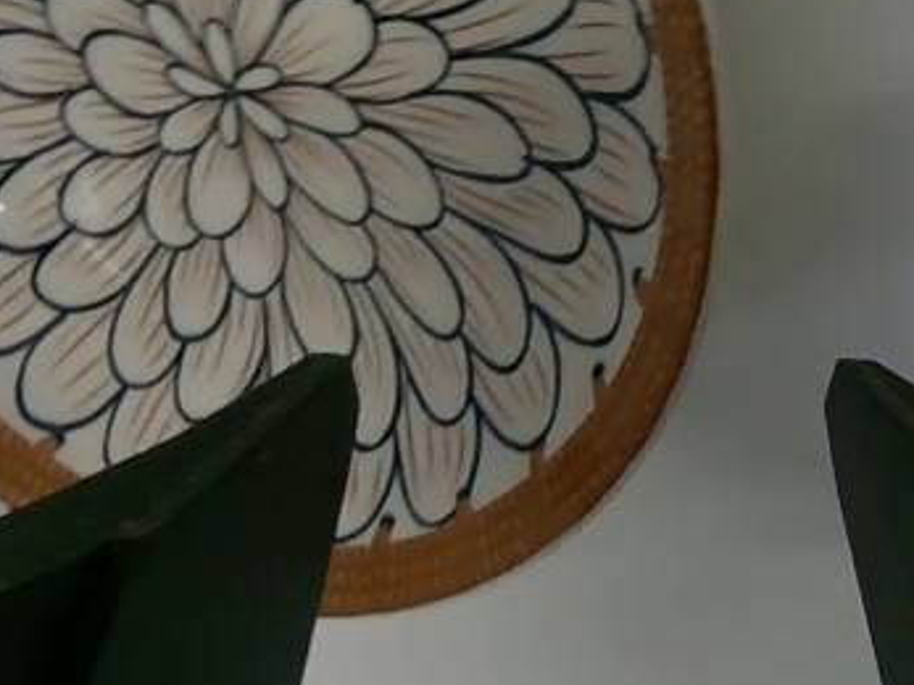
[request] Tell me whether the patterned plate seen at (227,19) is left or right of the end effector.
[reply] left
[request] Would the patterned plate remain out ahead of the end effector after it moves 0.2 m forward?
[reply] no
